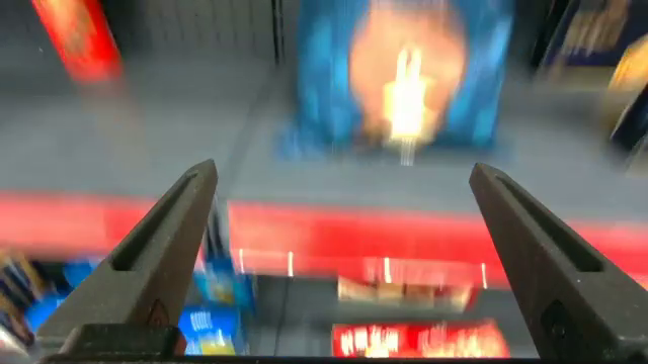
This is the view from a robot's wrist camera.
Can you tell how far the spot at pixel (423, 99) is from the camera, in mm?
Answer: 278 mm.
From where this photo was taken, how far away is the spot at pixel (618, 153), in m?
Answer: 0.307 m.
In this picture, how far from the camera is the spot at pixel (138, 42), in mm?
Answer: 476 mm.
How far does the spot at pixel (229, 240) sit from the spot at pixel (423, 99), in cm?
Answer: 19.4 cm.
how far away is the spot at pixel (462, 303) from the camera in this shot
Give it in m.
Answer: 0.617 m.
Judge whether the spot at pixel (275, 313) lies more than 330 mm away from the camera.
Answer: Yes.
